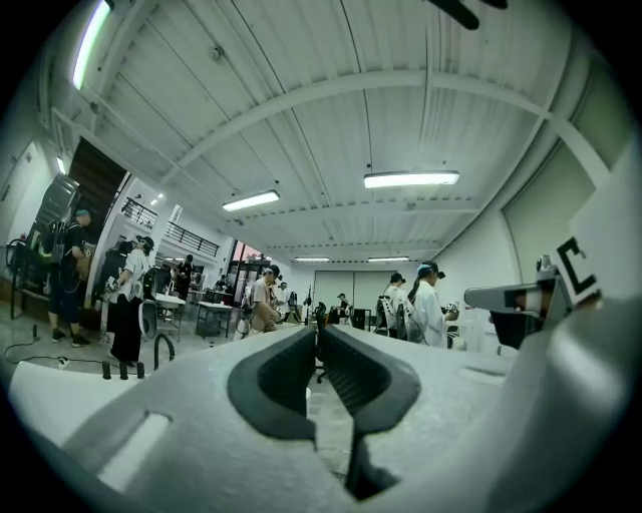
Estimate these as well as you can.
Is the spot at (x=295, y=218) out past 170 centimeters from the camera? yes
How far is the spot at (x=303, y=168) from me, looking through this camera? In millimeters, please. 1970 millimeters
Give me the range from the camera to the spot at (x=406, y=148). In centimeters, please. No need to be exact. 146 centimeters
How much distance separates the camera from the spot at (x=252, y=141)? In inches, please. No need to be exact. 61 inches
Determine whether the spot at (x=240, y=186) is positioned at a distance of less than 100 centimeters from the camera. no
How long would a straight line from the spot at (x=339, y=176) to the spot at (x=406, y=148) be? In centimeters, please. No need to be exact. 97 centimeters
